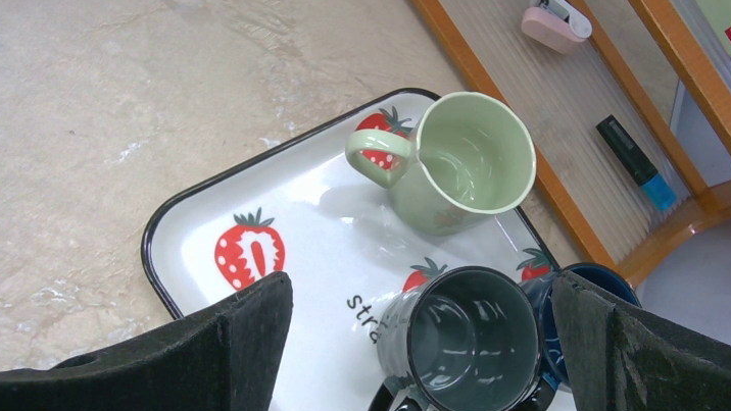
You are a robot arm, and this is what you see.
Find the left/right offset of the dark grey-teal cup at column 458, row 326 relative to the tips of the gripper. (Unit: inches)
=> Should be 1.0 inches right.
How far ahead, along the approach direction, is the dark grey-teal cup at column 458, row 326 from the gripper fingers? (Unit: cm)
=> Still 7.7 centimeters.
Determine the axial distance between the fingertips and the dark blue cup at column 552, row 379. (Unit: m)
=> 0.024 meters ahead.
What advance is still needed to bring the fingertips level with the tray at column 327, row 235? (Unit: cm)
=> The tray at column 327, row 235: 12.7 centimeters.
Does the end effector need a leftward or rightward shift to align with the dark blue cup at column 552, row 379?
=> Right, judging by the image.
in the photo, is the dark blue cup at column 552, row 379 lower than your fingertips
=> Yes.
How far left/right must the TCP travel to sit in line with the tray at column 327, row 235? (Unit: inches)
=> Probably 2.9 inches left.
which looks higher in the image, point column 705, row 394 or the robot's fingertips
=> The robot's fingertips are higher in the image.
